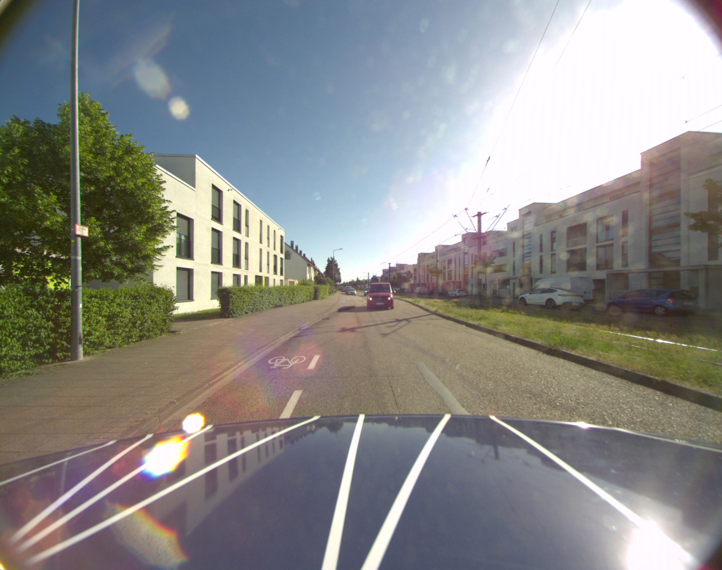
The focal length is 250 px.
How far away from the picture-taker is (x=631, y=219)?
894 inches

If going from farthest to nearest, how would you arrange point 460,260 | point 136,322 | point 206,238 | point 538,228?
point 460,260 > point 538,228 > point 206,238 > point 136,322

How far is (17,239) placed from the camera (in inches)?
200

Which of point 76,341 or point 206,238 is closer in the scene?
point 76,341

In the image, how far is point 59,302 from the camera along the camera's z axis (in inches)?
186

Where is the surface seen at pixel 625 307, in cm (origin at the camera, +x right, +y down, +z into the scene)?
(1679, 123, 1619)

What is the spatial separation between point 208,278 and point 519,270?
1569 inches

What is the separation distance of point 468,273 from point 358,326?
4027cm

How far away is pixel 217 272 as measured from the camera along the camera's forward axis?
17015mm

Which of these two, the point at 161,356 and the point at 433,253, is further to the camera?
the point at 433,253

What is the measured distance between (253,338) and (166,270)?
785cm

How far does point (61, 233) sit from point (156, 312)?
262 centimetres

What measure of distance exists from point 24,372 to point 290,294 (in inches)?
604

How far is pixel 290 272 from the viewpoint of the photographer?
50.4 metres

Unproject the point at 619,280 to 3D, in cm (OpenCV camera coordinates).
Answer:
(2174, -61, 2145)

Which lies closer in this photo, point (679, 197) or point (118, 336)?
point (118, 336)

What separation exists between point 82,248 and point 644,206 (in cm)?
3466

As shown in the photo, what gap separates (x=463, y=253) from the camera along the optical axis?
5539cm

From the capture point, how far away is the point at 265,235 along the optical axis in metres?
26.5

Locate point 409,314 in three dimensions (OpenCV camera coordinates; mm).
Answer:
(2622, 1503, 14170)

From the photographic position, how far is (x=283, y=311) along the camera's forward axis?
16286 millimetres

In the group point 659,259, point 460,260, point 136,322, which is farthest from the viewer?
point 460,260

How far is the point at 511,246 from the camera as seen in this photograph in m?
39.6
